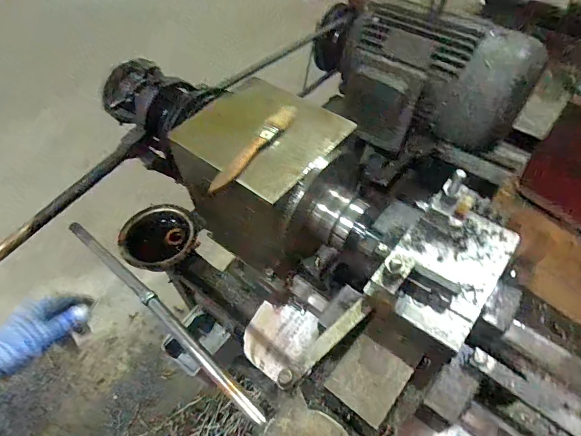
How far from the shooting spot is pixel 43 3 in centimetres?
47.4

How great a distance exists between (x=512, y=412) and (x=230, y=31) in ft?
2.846

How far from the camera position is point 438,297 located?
41.2 cm

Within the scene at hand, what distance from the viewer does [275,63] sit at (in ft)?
2.057

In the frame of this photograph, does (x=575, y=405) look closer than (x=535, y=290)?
Yes

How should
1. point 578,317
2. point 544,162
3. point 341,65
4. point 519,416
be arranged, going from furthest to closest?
point 341,65
point 578,317
point 544,162
point 519,416

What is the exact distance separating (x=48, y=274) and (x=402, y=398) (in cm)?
52.7

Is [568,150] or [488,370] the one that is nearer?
[488,370]

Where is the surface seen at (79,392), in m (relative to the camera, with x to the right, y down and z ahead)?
(-0.737, 0.607, 1.314)

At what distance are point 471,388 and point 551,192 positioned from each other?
10.99 inches

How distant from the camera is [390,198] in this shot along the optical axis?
2.309ft

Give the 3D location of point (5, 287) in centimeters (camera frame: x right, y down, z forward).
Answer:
(-38.9, 9.5, 51.5)

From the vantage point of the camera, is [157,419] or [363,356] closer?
[363,356]

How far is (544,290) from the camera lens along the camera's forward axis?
588mm

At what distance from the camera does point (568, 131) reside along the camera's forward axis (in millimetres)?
460

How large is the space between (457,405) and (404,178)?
0.397m

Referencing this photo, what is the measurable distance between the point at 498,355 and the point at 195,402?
1.006 metres

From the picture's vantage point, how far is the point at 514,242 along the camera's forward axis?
0.454 meters

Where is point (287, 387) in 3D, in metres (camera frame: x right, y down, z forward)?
(-0.003, 0.175, 0.389)

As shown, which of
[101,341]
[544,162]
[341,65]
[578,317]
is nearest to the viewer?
[544,162]

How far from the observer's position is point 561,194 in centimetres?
49.1

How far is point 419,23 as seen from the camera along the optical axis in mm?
605

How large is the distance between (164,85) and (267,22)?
42.7 cm
